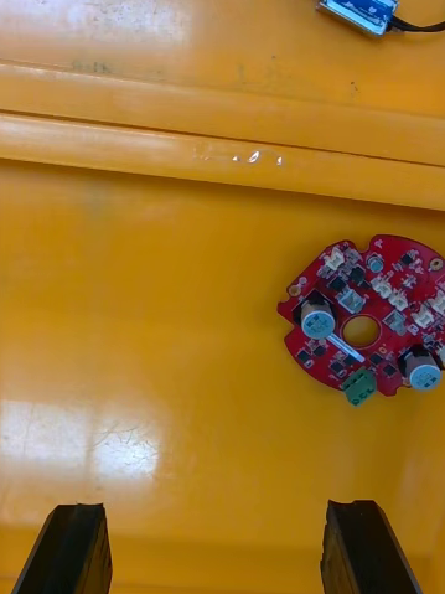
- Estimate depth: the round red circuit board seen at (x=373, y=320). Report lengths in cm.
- Approximately 25.1 centimeters.
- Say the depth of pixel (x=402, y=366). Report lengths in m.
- Approximately 0.255 meters.
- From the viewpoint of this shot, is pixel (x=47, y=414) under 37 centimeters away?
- Yes.
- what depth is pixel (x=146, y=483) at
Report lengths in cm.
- Approximately 29.1 centimeters.
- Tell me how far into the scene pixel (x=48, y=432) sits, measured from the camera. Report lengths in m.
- Approximately 0.277 meters.
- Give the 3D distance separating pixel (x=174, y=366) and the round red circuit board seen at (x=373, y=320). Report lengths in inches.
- Approximately 4.2 inches.
